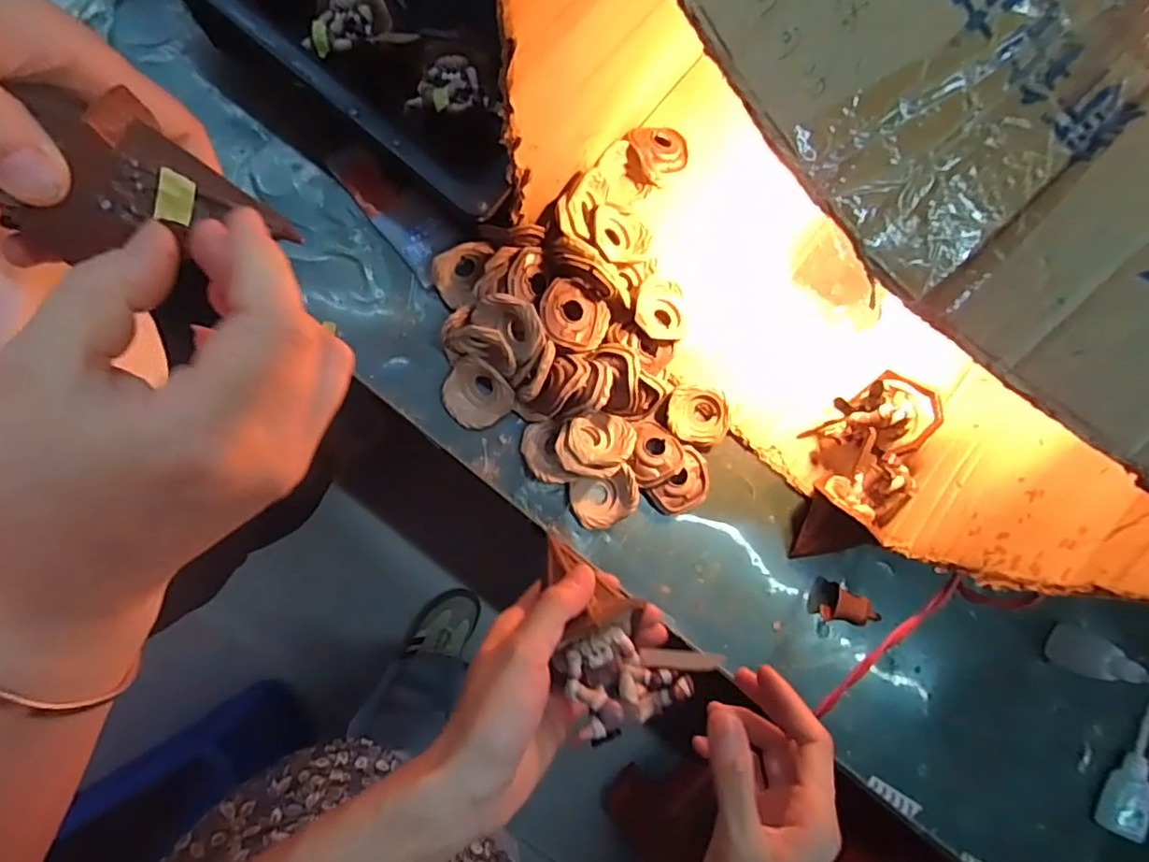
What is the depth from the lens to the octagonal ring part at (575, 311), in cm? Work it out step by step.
Edges: (541, 298), (604, 337)
Actual size parallel to the image plane ≈ 5.4 cm
Size in the image = sqrt((604 - 541)^2 + (337 - 298)^2) = 74 px
Focal length ≈ 610 px
Distance = focal length * actual size / size in the image = 610 * 5.4 / 74 = 44.5 cm
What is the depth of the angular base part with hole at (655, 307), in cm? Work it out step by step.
Edges: (657, 274), (657, 340)
Actual size parallel to the image plane ≈ 5.1 cm
Size in the image = 340 - 274 = 66 px
Distance = focal length * actual size / size in the image = 610 * 5.1 / 66 = 47.1 cm
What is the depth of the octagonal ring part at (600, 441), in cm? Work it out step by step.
Edges: (554, 445), (635, 445)
Actual size parallel to the image plane ≈ 6.1 cm
Size in the image = 635 - 554 = 81 px
Distance = focal length * actual size / size in the image = 610 * 6.1 / 81 = 45.9 cm
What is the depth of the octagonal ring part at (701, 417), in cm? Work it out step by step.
Edges: (666, 417), (729, 417)
Actual size parallel to the image plane ≈ 4.9 cm
Size in the image = 729 - 666 = 63 px
Distance = focal length * actual size / size in the image = 610 * 4.9 / 63 = 47.4 cm
